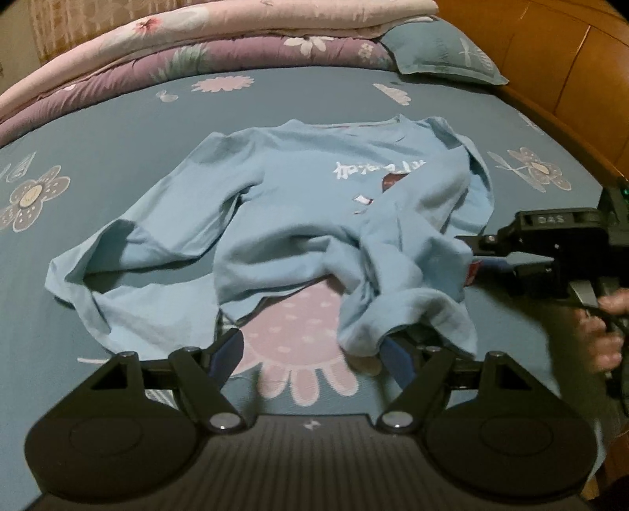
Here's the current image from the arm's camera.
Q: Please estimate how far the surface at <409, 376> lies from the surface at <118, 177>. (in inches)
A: about 16.1in
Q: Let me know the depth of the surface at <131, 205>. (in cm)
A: about 28.8cm
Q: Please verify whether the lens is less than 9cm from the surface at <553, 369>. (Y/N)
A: N
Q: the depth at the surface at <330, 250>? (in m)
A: about 0.222m
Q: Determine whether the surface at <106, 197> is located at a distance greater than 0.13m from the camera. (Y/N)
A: Y
